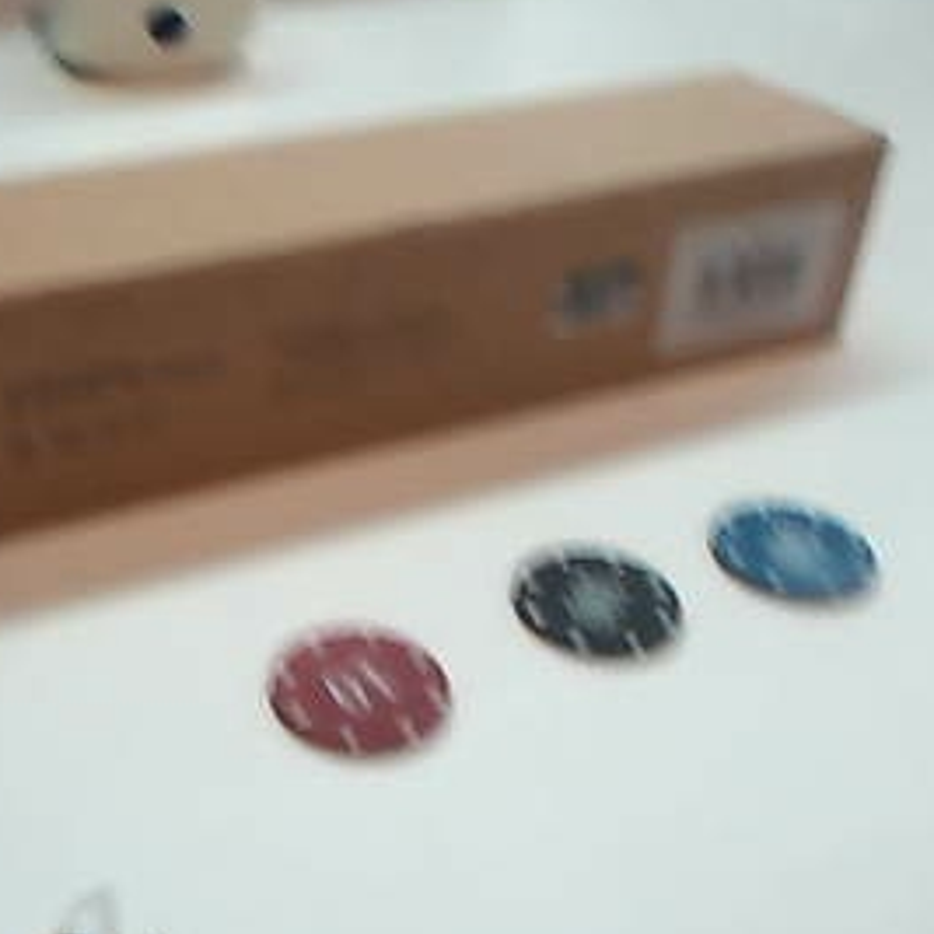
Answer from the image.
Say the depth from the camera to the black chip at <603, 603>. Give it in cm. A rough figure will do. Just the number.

36

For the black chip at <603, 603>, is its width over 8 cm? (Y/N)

N

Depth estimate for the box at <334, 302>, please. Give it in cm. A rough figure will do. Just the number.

39

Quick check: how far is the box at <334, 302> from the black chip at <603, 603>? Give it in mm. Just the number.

95

